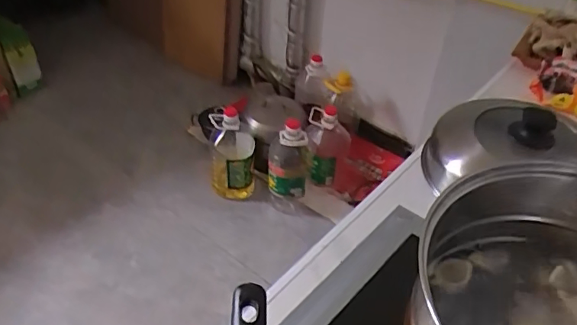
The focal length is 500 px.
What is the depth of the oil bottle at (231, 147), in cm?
180.4
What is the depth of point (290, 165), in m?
1.66
